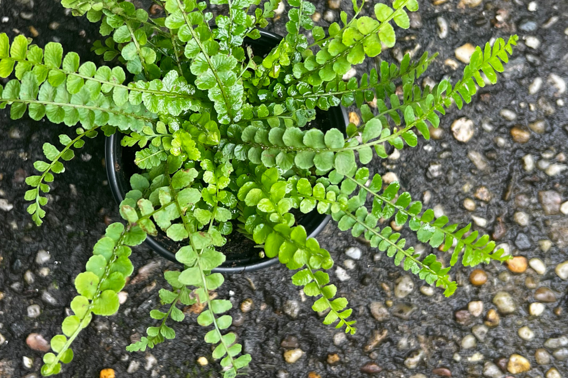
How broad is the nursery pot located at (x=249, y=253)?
around 4.8 inches

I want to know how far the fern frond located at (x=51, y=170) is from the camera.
around 19.5 inches

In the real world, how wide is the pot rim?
around 4.5 inches

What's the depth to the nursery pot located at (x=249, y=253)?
around 21.5 inches

